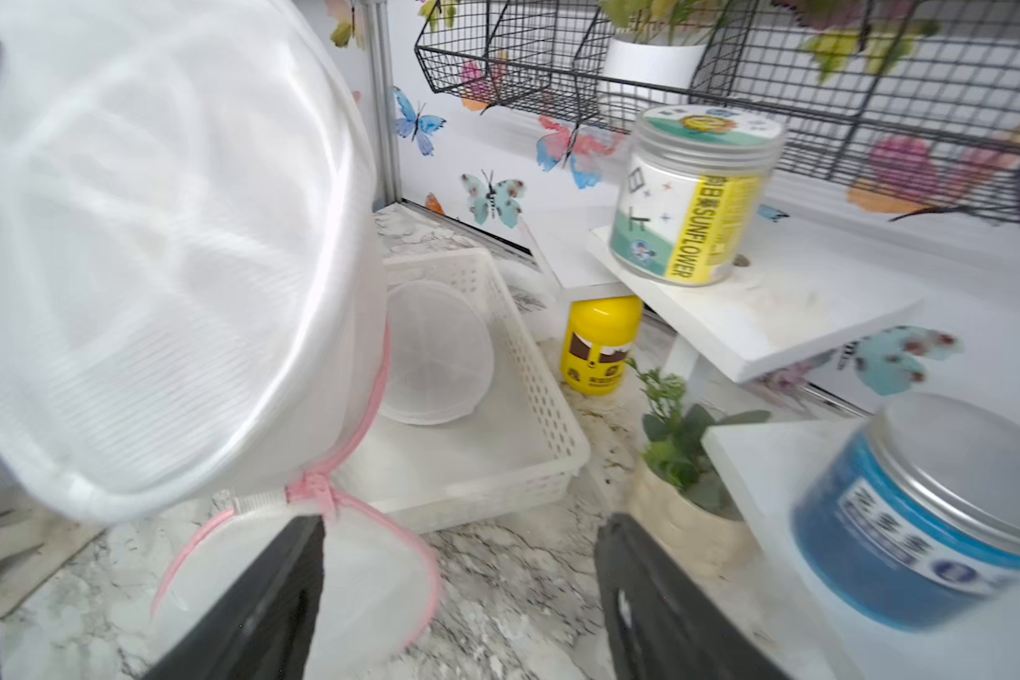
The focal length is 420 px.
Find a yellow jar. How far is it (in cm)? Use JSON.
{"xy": [602, 345], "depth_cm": 43.3}
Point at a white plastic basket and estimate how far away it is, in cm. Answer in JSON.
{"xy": [547, 399], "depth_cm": 42.1}
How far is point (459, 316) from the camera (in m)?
0.492
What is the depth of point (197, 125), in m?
0.089
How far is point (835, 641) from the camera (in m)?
0.192
